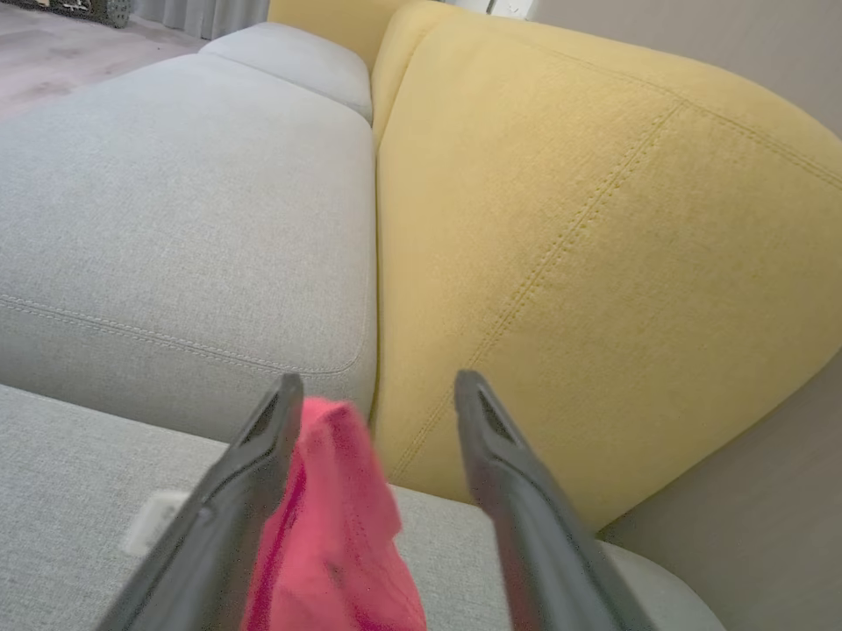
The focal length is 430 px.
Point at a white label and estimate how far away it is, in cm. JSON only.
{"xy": [146, 528], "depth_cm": 23.2}
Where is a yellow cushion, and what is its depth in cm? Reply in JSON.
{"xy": [637, 229], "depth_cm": 27.3}
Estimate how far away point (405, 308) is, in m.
0.50
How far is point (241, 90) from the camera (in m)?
0.93
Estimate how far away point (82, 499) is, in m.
0.23
